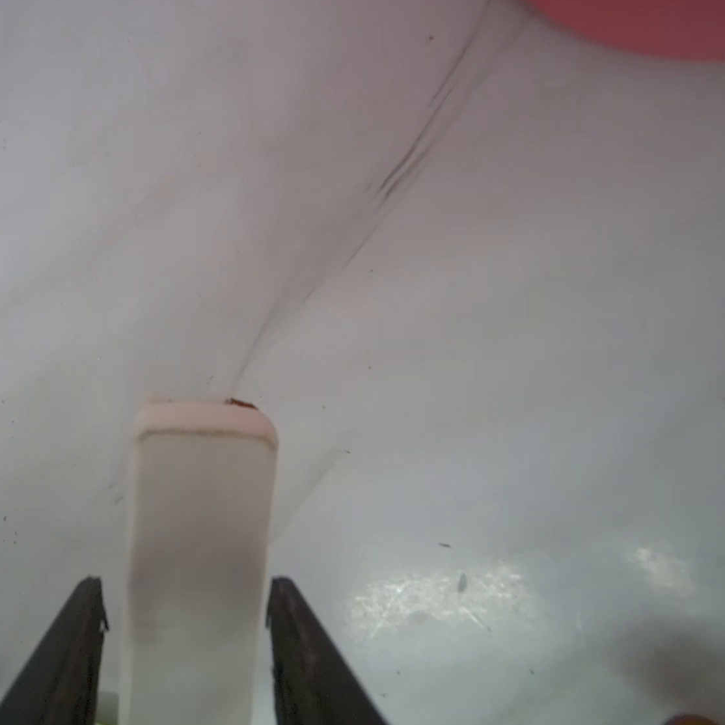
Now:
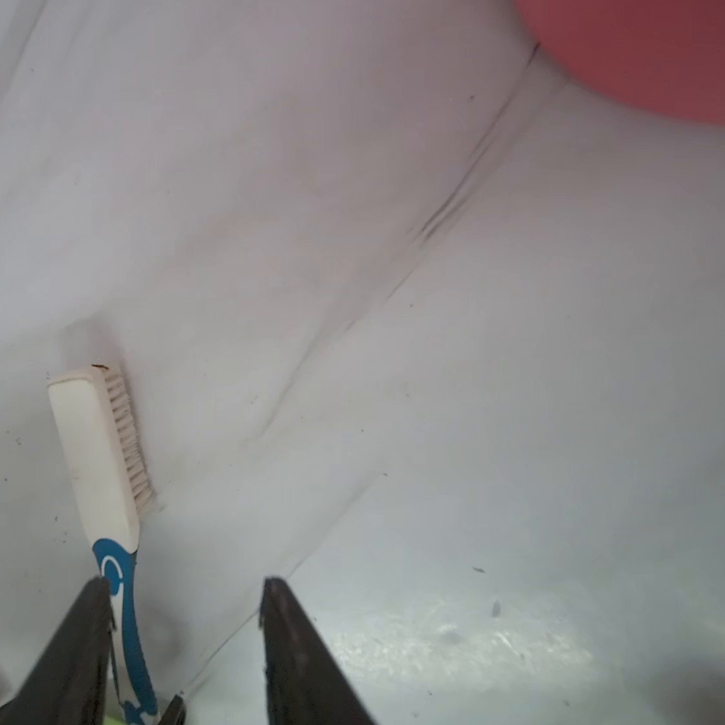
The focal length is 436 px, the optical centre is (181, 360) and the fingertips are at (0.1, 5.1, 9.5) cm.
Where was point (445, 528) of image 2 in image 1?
[410, 503]
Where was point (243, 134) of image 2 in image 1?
[185, 89]
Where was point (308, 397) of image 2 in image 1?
[265, 374]
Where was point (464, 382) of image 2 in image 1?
[426, 350]
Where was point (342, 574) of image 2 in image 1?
[308, 555]
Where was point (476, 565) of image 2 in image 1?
[442, 541]
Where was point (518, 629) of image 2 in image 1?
[484, 603]
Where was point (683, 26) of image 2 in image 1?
out of view
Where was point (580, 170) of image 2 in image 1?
[545, 118]
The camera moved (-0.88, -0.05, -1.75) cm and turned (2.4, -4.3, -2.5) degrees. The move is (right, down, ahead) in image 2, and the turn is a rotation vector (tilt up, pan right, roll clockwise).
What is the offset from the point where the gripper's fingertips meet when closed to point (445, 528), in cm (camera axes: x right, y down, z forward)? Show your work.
Match in image 1: (410, 503)
Lens distortion: small, but non-square pixels can throw off triangulation
Depth by eye ≈ 18.0 cm
Right of the camera ≈ 10.9 cm
Down from the camera ≈ 6.5 cm
From the fingertips = (right, down, depth) − fingertips = (10.9, 6.5, 18.0) − (0.1, 5.1, 9.5) = (10.8, 1.4, 8.5) cm
Between the fingers? no
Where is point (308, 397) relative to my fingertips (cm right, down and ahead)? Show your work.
Match in image 1: (265, 374)
Lens distortion: small
With the camera's turn undone = (265, 374) rotated by (-2.4, 4.3, 2.5) degrees = (299, 397)
Parallax in x = 299 − 308 = -9 px, too small to triangulate
Depth by eye ≈ 20.0 cm
Right of the camera = (x − centre x) × depth / focal length = (308 − 181) × 20.0 / 436 = 5.8 cm
Down from the camera = (y − centre y) × depth / focal length = (397 − 360) × 20.0 / 436 = 1.7 cm
From the fingertips = (right, down, depth) − fingertips = (5.8, 1.7, 20.0) − (0.1, 5.1, 9.5) = (5.7, -3.4, 10.5) cm
Between the fingers? no
